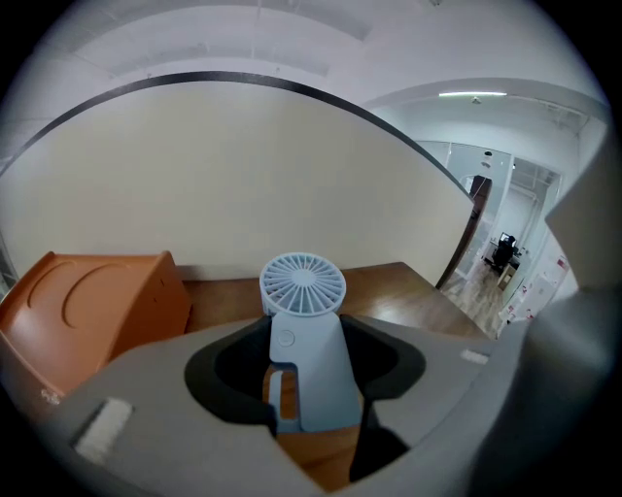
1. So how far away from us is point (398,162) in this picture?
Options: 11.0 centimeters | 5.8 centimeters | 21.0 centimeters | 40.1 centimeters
21.0 centimeters
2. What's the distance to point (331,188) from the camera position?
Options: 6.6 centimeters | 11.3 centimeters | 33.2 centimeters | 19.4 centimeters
19.4 centimeters
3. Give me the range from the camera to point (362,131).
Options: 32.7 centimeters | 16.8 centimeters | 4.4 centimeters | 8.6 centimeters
16.8 centimeters
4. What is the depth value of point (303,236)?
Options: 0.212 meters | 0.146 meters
0.212 meters
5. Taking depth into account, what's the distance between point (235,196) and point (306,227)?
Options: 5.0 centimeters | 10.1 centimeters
10.1 centimeters
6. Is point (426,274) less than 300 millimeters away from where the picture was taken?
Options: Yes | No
No
